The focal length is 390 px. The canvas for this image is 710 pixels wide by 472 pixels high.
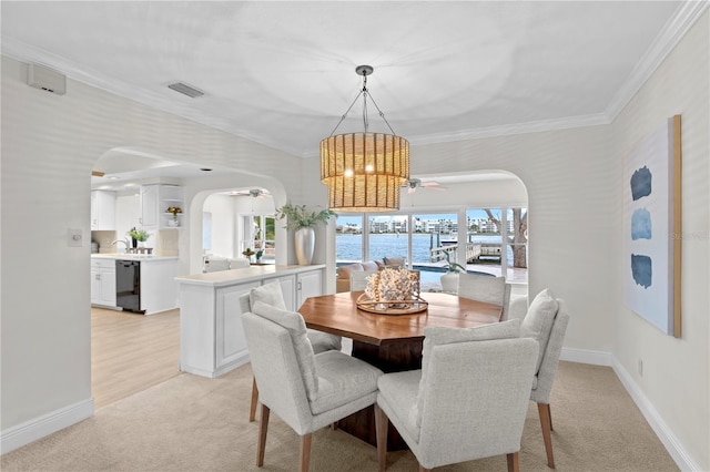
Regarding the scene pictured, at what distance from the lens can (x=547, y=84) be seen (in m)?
2.96

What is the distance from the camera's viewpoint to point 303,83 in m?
2.90

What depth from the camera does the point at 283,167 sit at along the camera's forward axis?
4.89m

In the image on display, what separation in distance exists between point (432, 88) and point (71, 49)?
240cm

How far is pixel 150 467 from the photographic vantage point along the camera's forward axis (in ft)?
6.93

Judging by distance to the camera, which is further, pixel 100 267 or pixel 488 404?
pixel 100 267

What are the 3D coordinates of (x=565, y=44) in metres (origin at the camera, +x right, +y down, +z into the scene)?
(1.26, -1.15, 2.34)

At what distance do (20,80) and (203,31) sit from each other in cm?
118

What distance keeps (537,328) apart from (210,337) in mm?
2630

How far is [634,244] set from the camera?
9.52 ft

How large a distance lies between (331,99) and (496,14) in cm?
152

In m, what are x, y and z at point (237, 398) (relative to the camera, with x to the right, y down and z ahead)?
(-0.90, 1.24, 2.99)

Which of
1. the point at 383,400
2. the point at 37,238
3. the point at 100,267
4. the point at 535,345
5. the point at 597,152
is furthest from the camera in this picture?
the point at 100,267

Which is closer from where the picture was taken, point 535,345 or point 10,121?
point 535,345

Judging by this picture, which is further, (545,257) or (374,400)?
(545,257)

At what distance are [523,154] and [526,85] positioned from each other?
1.20 meters

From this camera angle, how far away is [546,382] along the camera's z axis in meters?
2.18

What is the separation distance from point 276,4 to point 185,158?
2014mm

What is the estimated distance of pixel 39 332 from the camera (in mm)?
2443

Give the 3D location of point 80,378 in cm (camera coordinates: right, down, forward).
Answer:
(-188, 98, 268)

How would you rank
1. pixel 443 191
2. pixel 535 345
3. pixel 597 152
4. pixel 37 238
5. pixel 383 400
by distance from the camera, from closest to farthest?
pixel 535 345 < pixel 383 400 < pixel 37 238 < pixel 597 152 < pixel 443 191

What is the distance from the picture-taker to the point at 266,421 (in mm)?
2150

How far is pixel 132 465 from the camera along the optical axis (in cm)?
212
